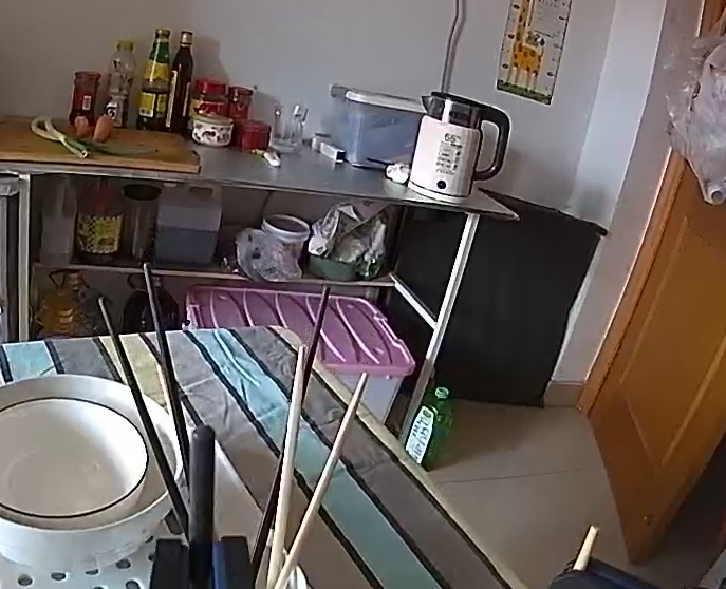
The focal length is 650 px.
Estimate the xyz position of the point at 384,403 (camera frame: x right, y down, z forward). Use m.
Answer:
(0.055, 0.268, 1.605)

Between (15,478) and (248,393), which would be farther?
(248,393)

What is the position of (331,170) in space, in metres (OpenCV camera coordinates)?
(-0.067, -0.293, 1.528)

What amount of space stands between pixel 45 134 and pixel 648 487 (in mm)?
1786

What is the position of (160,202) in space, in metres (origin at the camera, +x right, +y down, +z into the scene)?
(-0.491, -0.236, 1.547)

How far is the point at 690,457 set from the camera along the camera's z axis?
1.54 metres

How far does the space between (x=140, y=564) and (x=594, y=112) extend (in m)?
2.13

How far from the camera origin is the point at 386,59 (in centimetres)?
175.9

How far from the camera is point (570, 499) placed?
182.3 centimetres

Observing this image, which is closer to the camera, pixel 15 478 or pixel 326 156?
pixel 15 478

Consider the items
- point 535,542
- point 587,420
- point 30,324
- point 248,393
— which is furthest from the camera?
point 587,420

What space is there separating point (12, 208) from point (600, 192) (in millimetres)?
1791

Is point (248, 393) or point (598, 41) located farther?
point (598, 41)

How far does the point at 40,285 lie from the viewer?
148.6 centimetres

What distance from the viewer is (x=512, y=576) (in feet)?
1.58

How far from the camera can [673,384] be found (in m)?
1.75

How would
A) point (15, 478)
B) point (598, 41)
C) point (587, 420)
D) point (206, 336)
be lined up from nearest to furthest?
point (15, 478), point (206, 336), point (598, 41), point (587, 420)

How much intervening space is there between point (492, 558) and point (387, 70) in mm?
1529

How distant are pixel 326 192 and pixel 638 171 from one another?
1.22 metres

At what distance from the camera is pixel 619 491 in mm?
1872

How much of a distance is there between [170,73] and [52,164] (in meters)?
0.51

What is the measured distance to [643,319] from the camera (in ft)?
6.75

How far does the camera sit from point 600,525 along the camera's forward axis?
174.7 centimetres
